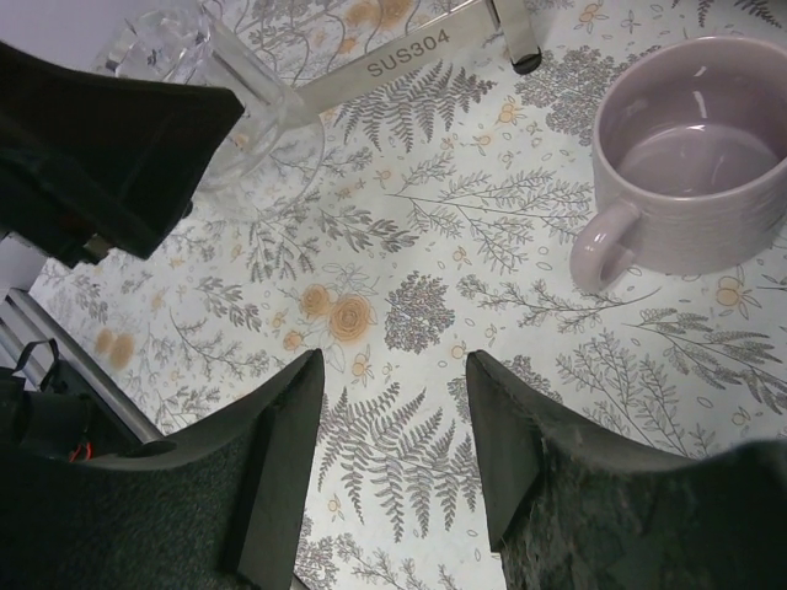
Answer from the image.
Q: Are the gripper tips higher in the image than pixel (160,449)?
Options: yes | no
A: yes
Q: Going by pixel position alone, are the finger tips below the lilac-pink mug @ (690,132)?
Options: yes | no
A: yes
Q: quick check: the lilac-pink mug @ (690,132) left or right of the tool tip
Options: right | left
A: right
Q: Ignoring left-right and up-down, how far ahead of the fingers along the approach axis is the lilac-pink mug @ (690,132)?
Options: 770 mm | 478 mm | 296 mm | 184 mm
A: 184 mm
